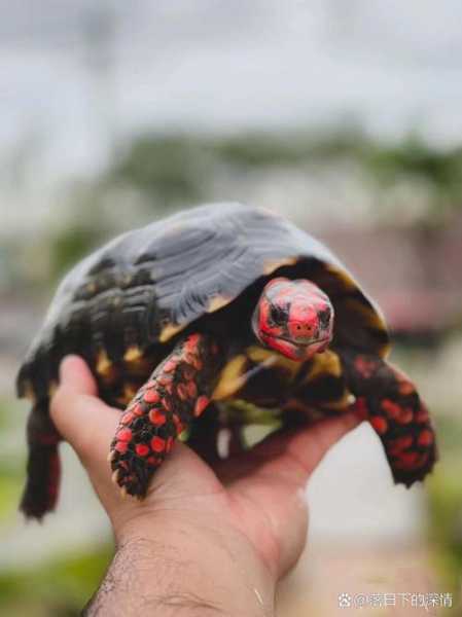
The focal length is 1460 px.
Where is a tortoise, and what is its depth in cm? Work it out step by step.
Position in the image: (215, 345)
Endpoints: (30, 348), (388, 341)
Size in pixels = √((388 - 30)² + (348 - 341)²) = 358 px
Physical size ≈ 15.0 cm
Distance from the camera = focal length · physical size / size in pixels = 1460 · 15.0 / 358 = 61.2 cm
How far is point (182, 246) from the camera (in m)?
0.62
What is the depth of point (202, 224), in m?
0.62
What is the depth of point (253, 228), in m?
0.62
